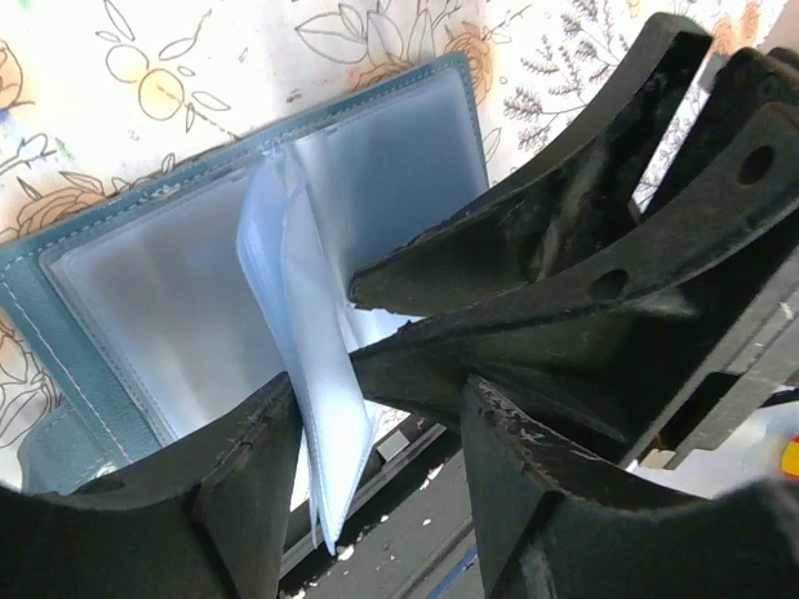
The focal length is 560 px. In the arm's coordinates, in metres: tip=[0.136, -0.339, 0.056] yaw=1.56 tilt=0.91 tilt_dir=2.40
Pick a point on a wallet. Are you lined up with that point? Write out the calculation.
Wallet: pixel (173, 296)
Spot straight below the gripper: (379, 385)
Offset right in the image ≈ -0.037 m
Offset up in the image ≈ 0.023 m
Image right, in the arm's axes = (cos(yaw), sin(yaw)) = (cos(1.56), sin(1.56)) = (0.011, 1.000)
Image up, in the arm's axes = (-sin(yaw), cos(yaw)) = (-1.000, 0.011)
Move = offset right × image right + offset up × image up = -0.037 × (0.011, 1.000) + 0.023 × (-1.000, 0.011) = (-0.023, -0.037) m
Target = tip + move = (0.136, -0.339) + (-0.023, -0.037) = (0.113, -0.376) m
Length of the move = √((-0.023)² + (-0.037)²) = 0.044 m
Lined up (within 0.02 m)? 0.044 ≥ 0.02, so no
